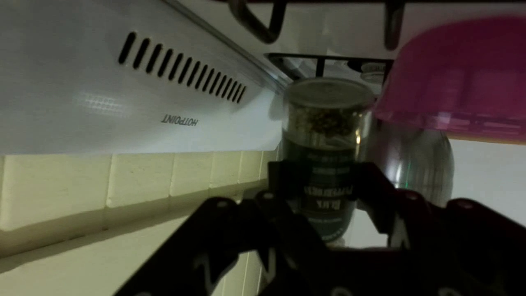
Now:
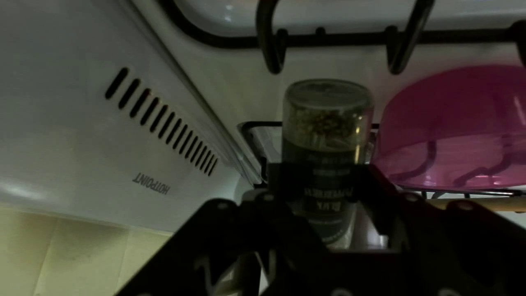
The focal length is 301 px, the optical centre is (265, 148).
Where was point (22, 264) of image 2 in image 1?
[94, 179]
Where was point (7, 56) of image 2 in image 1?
[25, 56]
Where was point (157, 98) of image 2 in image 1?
[170, 50]
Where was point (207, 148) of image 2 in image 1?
[232, 79]
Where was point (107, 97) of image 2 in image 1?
[121, 62]
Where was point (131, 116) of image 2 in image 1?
[147, 72]
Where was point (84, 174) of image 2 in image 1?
[116, 126]
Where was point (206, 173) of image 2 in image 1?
[234, 101]
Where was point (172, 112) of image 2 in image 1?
[189, 58]
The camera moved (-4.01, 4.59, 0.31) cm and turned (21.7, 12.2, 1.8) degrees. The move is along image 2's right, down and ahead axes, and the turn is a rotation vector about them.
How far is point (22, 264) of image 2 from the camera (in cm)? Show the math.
Same point in image 1: (94, 179)
Lens distortion: small
With the camera's turn undone = (94, 179) rotated by (-21.7, -12.2, -1.8) degrees = (-36, 333)
Disparity in y = 333 − 264 = 69 px
Pixels from centre = 333 − 148 = 185 px
Depth = (focal length × move down − pixels from centre × move ahead) / disparity = (301 × 4.59 − 185 × 0.31) / 69 = (1381.59 − 57.35) / 69 = 1324.24 / 69 = 19.2 cm
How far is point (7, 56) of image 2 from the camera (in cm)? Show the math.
Same point in image 1: (25, 56)
Lens distortion: small
With the camera's turn undone = (25, 56) rotated by (-21.7, -12.2, -1.8) degrees = (-90, 176)
Disparity in y = 176 − 56 = 120 px
Pixels from centre = 176 − 148 = 28 px
Depth = (focal length × move down − pixels from centre × move ahead) / disparity = (301 × 4.59 − 28 × 0.31) / 120 = (1381.59 − 8.68) / 120 = 1372.91 / 120 = 11.4 cm
